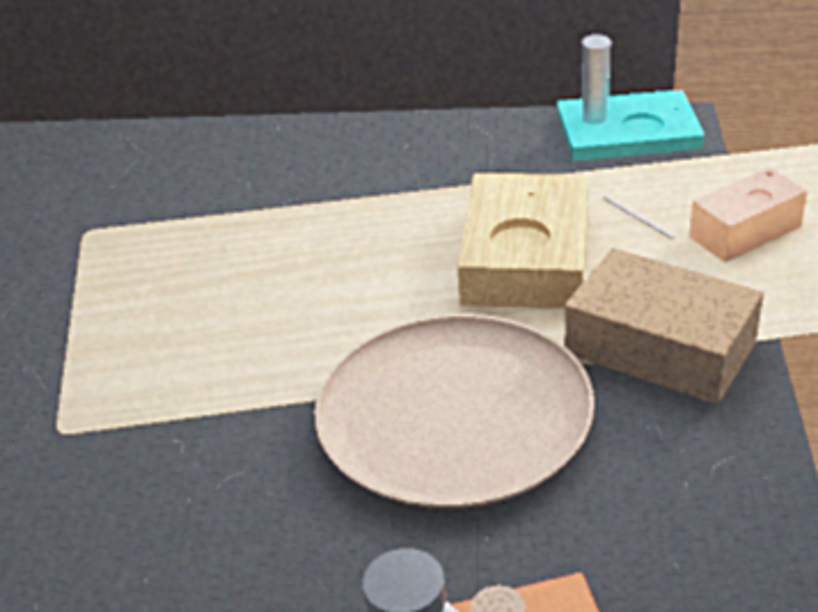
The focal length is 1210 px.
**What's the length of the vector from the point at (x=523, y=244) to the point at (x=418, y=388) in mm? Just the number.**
144

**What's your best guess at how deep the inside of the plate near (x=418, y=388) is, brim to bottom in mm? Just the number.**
13

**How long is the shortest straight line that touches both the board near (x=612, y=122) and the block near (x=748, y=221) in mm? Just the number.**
89

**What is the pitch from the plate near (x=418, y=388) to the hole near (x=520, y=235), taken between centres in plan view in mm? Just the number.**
155

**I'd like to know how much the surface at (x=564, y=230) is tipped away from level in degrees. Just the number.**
0

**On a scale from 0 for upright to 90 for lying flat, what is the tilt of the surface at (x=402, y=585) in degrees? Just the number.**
90

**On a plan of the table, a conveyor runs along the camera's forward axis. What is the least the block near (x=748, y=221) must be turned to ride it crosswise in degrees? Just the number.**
31

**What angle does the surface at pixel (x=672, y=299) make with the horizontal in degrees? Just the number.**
0

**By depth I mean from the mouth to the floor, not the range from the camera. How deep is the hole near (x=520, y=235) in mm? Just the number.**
9

